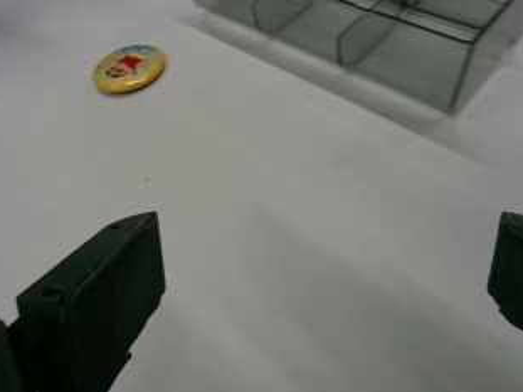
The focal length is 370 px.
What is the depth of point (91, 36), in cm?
25.4
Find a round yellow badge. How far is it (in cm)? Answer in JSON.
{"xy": [130, 68], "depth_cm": 21.5}
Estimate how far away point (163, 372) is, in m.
0.13
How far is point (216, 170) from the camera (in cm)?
17.3
